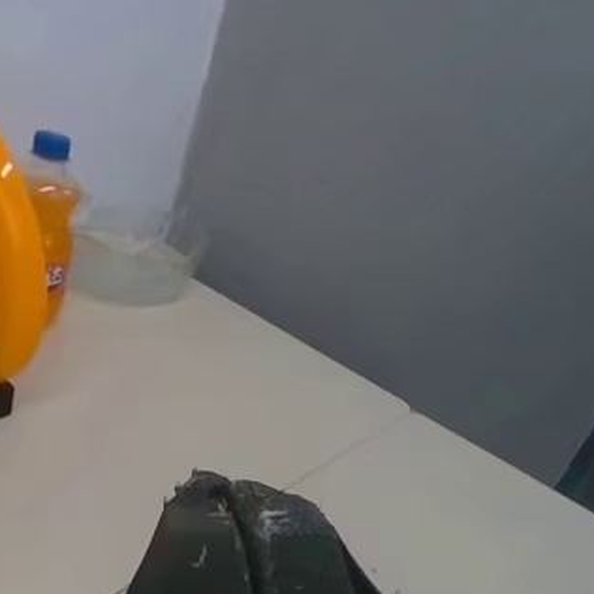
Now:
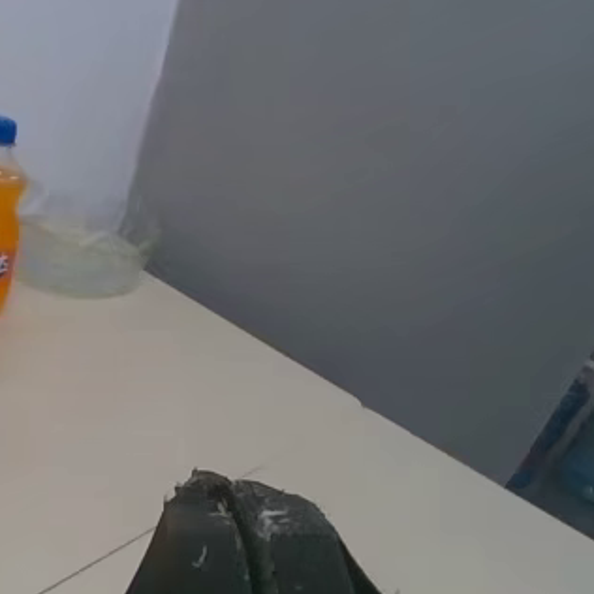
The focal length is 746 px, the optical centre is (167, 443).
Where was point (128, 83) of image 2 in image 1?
[172, 93]
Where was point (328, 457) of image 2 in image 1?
[380, 461]
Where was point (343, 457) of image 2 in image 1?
[395, 461]
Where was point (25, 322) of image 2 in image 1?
[78, 332]
